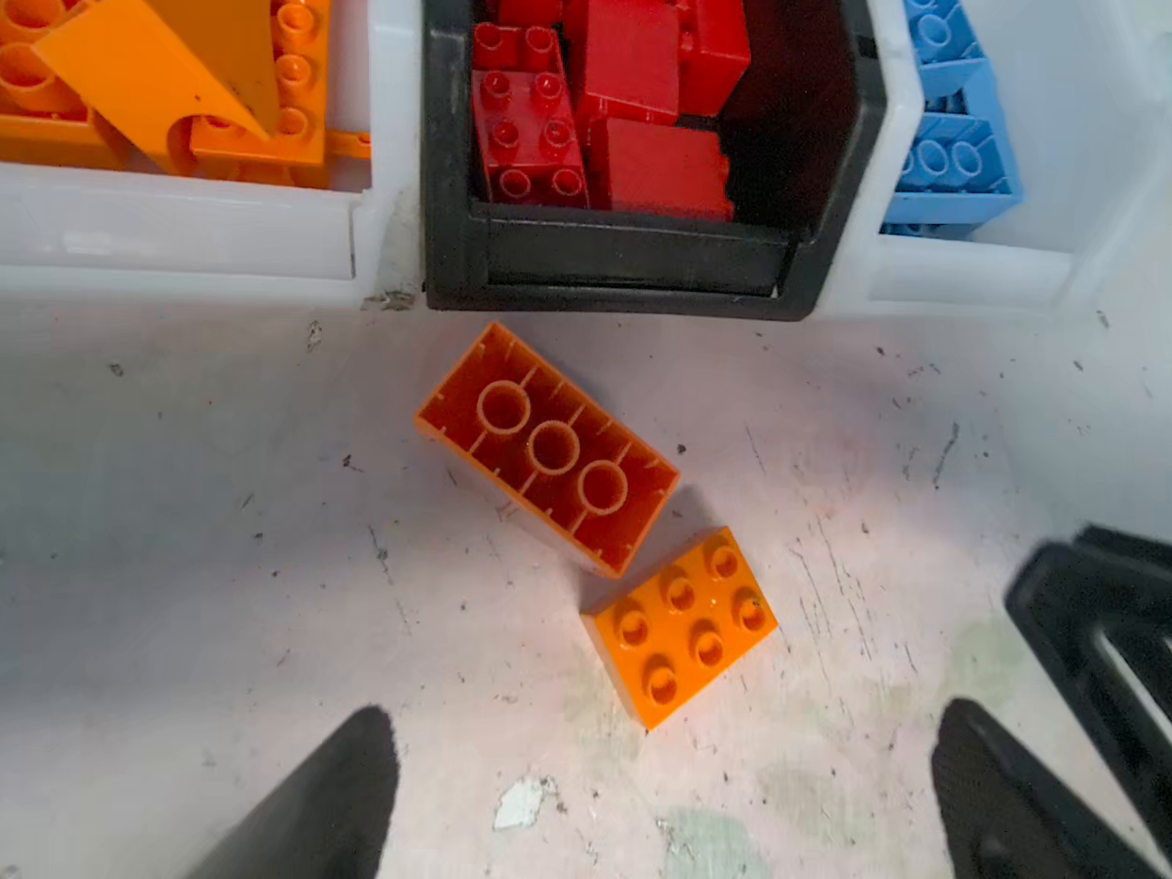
Prompt: If I'm looking through this camera, how far away is the white bin at pixel [102, 228]?
Response: Roughly 14.0 centimeters

Prompt: If you stretched a string from the white bin at pixel [102, 228] straight to the long brick at pixel [547, 449], how long would it be?
Response: Roughly 11.0 centimeters

Prompt: Give an estimate of the distance between the small brick at pixel [680, 625] and the black bin at pixel [631, 258].
Response: Roughly 9.8 centimeters

